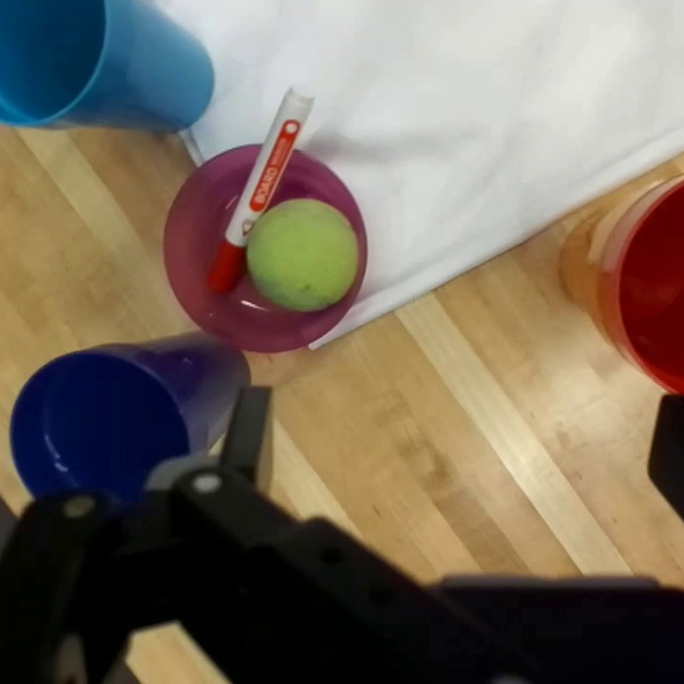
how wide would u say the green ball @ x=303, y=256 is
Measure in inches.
Approximately 2.5 in.
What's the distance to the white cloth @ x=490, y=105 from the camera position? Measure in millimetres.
Approximately 411 mm.
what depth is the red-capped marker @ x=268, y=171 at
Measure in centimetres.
Approximately 38.2 cm.
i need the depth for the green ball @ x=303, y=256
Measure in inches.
Approximately 14.8 in.
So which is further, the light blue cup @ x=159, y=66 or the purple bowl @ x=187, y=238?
The purple bowl.
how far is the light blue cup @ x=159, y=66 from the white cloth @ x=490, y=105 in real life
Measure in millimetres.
Approximately 190 mm.
